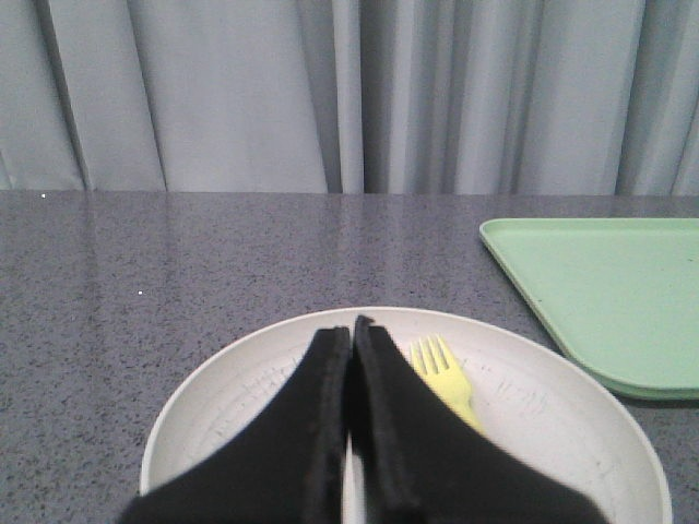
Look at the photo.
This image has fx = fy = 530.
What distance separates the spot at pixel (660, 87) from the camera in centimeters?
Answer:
62.3 centimetres
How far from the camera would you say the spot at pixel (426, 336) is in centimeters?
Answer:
30.8 centimetres
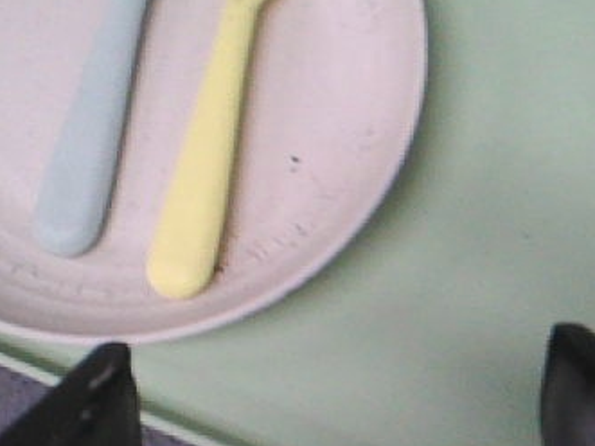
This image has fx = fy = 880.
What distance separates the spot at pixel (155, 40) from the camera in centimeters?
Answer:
31.1 centimetres
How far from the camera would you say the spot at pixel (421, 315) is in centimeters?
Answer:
29.1 centimetres
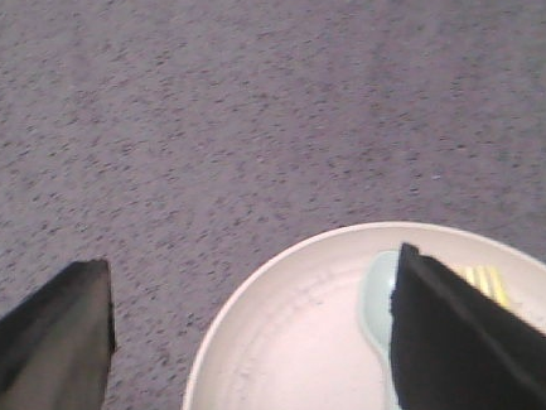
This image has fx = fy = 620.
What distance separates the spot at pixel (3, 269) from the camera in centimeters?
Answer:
32.0 centimetres
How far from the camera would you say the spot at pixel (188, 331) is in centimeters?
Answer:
30.5 centimetres
